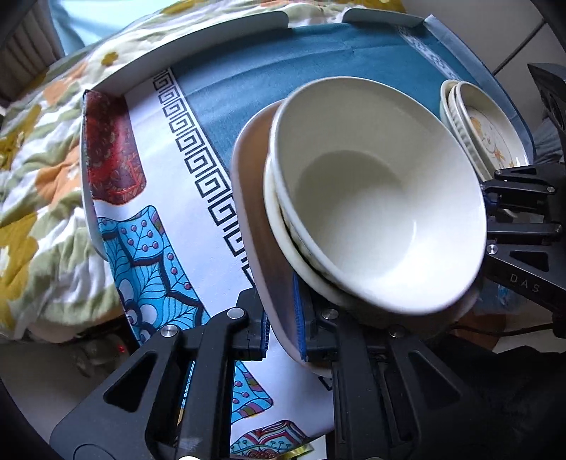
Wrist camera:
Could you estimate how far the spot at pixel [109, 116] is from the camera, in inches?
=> It's about 6.2 inches away.
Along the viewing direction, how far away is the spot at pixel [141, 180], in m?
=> 0.155 meters, roughly.
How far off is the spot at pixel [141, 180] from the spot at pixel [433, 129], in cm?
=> Roughly 21.6 centimeters in a straight line.
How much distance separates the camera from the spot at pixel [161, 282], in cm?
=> I'd estimate 13.6 centimeters.
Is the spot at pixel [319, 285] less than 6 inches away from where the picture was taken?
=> Yes
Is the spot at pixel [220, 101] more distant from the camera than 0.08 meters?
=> Yes
